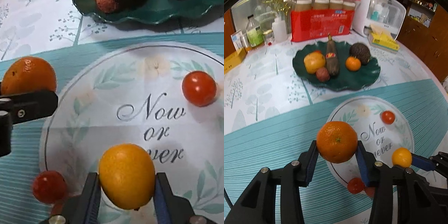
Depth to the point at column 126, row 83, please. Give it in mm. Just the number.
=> 210
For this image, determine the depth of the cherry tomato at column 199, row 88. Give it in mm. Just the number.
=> 162
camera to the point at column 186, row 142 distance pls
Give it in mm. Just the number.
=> 165
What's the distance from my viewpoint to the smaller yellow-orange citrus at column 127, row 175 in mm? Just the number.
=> 107
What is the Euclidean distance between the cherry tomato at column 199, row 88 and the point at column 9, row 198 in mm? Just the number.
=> 194
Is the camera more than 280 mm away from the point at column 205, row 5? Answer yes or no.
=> no
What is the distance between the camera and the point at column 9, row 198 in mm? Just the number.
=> 183
